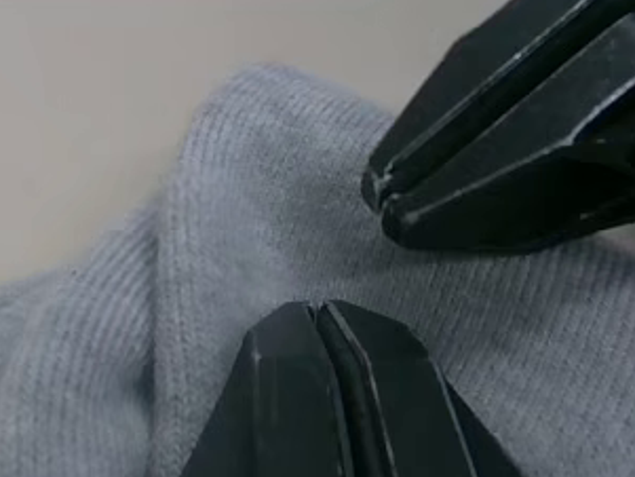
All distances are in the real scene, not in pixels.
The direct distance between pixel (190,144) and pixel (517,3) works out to 44 millimeters.
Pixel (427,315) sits 104 millimeters from the camera.
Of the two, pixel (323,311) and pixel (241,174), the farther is pixel (241,174).
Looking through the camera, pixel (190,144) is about 112 millimeters away.
